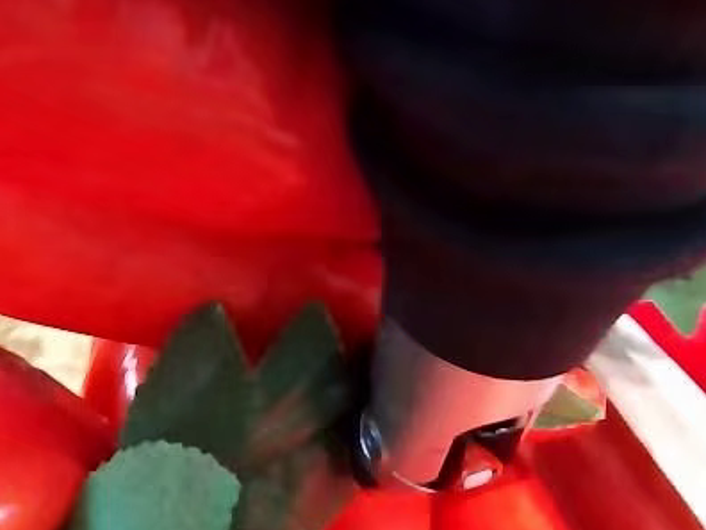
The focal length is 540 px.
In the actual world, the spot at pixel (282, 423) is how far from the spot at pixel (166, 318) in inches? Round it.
1 inch
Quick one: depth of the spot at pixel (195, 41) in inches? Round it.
3 inches
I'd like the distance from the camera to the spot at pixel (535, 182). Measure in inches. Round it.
3 inches
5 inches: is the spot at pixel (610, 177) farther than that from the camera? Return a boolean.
false
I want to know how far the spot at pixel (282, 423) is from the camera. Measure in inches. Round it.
4 inches
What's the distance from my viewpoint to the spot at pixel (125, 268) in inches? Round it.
3 inches
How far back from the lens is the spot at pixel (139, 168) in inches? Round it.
3 inches
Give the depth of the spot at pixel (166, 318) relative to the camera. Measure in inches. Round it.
4 inches
